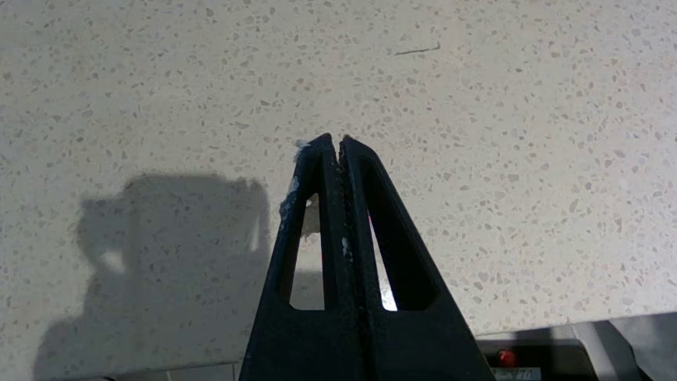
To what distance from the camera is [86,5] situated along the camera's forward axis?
0.26m

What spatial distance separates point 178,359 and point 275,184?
0.319 feet

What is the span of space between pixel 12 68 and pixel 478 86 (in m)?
0.25

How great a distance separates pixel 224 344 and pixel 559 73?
8.96 inches

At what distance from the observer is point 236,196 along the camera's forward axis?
251 millimetres

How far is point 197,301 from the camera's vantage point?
9.44 inches

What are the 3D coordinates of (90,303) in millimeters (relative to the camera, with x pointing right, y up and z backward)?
(-121, -55, -234)

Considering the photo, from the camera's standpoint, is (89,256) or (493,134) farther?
(493,134)

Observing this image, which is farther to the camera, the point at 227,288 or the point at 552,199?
the point at 552,199

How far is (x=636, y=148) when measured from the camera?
281mm

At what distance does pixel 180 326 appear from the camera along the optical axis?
0.777 feet

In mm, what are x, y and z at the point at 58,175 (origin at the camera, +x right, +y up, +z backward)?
(-144, 7, -243)

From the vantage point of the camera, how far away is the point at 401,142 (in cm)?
26.6

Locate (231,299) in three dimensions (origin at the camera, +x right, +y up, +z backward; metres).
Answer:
(-0.052, -0.053, -0.242)

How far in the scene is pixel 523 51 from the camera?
0.28 meters

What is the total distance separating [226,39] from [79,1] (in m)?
0.08

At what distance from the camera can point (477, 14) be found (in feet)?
0.93

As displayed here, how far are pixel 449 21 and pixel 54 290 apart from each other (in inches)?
9.85

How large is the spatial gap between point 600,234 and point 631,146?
52mm

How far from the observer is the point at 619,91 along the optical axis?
0.936ft
